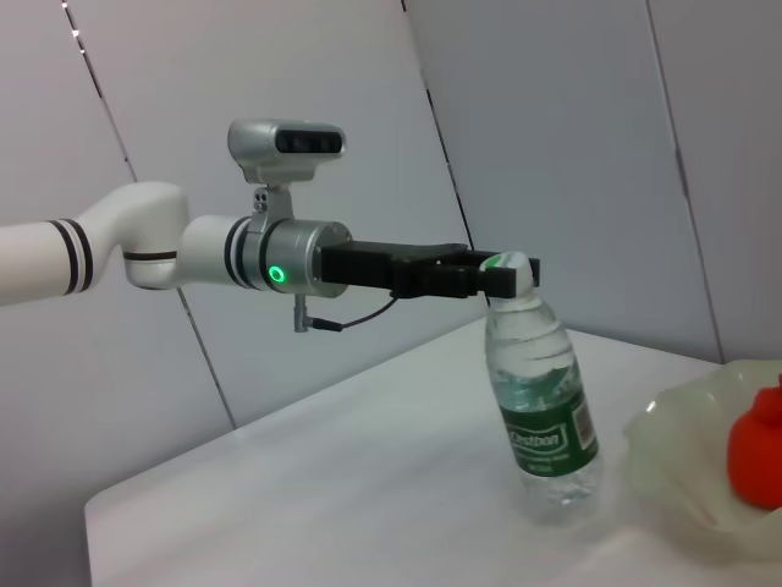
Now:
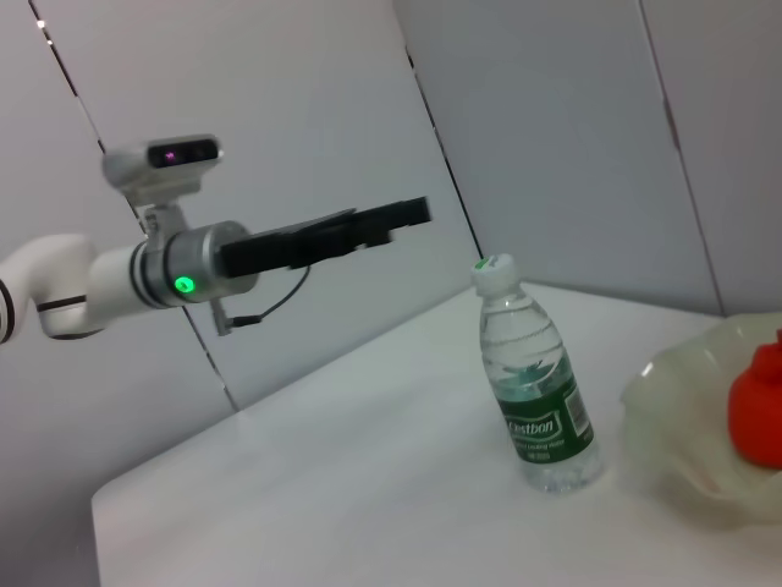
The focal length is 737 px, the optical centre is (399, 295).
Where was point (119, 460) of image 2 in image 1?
[113, 466]
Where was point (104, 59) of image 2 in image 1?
[138, 71]
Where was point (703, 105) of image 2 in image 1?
[715, 158]
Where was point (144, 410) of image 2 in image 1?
[143, 417]
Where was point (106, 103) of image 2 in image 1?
[136, 114]
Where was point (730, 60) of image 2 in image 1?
[744, 116]
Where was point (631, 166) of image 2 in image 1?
[640, 212]
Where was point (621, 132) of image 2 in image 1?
[633, 179]
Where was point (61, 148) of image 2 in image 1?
[88, 153]
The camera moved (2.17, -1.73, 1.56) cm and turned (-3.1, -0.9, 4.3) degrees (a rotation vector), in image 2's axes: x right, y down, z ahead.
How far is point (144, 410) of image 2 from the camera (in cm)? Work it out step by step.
Match in image 1: (143, 417)
Lens distortion: small
With the camera's turn undone = (143, 417) rotated by (3.1, 0.9, -4.3) degrees = (166, 394)
Disparity in x = 166 - 144 = 22 px
Pixels from centre = 166 - 399 = -233 px
Depth = (focal length × move right - pixels from centre × move ahead) / disparity = (737 × 2.17 - (-233) × 1.56) / 22 = (1599.29 - (-363.48)) / 22 = 1962.77 / 22 = 89.2 cm
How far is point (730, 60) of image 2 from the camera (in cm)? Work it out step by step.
Match in image 1: (744, 116)
Lens distortion: small
With the camera's turn undone = (744, 116) rotated by (3.1, 0.9, -4.3) degrees = (748, 45)
Disparity in x = 748 - 730 = 18 px
Pixels from centre = 748 - 399 = 349 px
Depth = (focal length × move right - pixels from centre × move ahead) / disparity = (737 × 2.17 - 349 × 1.56) / 18 = (1599.29 - 544.44) / 18 = 1054.85 / 18 = 58.6 cm
